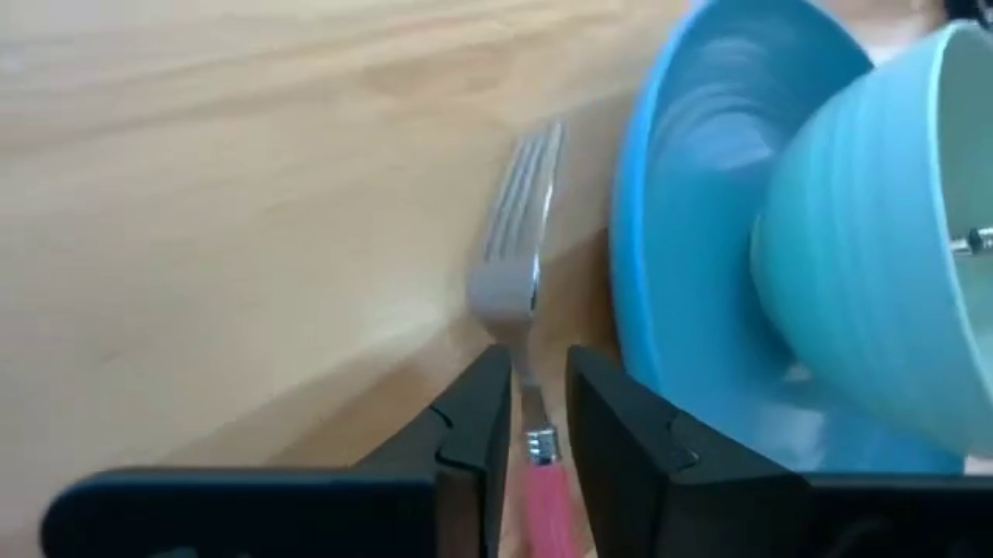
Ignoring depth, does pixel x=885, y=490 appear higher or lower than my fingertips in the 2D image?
lower
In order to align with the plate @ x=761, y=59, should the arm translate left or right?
right
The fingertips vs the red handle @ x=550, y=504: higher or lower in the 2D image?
higher
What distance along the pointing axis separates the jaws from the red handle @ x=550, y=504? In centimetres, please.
1.7
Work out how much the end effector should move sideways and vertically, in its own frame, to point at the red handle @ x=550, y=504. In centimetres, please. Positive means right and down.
(0.4, 5.3)
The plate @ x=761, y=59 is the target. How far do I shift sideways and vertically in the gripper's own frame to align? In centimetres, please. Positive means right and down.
(10.3, -7.3)
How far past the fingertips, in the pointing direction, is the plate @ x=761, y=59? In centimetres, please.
14.1
